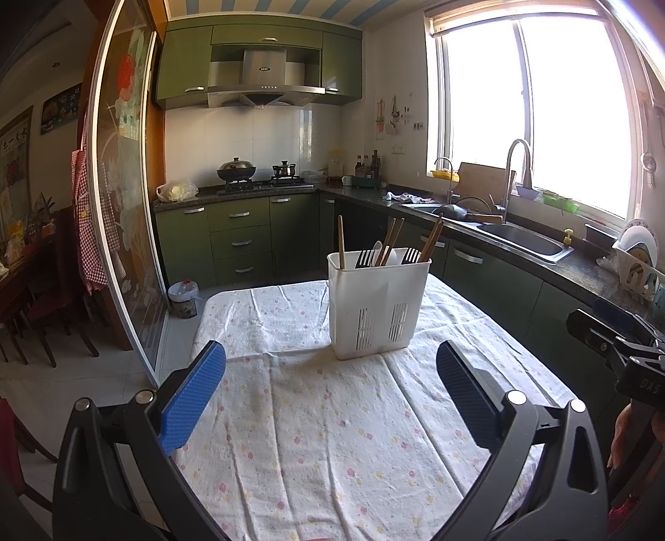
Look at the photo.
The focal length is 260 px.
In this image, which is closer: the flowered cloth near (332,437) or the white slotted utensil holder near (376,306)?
flowered cloth
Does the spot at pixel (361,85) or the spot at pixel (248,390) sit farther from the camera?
spot at pixel (361,85)
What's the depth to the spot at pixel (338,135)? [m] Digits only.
2.363
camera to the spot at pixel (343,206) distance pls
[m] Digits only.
1.621
